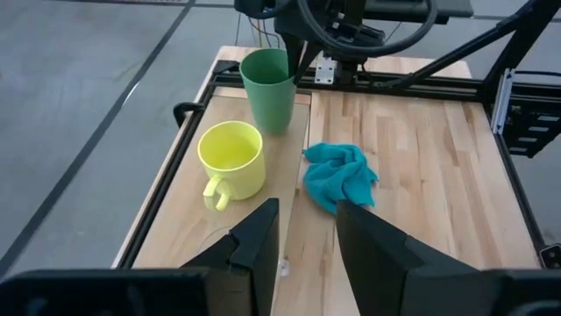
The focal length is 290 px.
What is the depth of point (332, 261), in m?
0.514
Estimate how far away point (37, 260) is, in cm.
137.6
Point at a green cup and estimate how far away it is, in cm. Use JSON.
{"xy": [269, 86], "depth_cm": 40.4}
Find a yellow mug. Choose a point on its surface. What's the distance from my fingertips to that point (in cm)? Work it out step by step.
Where the fingertips would meet: pixel (309, 210), depth ≈ 11.0 cm
Yellow mug: pixel (230, 143), depth ≈ 41.5 cm
Ahead = object depth − fingertip depth = 41.5 − 11.0 = 30.5 cm
Right of the fingertips ≈ -8.6 cm
Down from the fingertips ≈ -4.4 cm
Total distance = √(ahead² + right² + down²) = √(30.5² + (-8.6)² + (-4.4)²) = 32.0 cm
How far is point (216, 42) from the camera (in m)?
2.402
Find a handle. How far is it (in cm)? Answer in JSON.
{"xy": [209, 192], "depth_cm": 34.9}
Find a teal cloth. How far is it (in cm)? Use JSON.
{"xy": [339, 176], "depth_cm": 54.9}
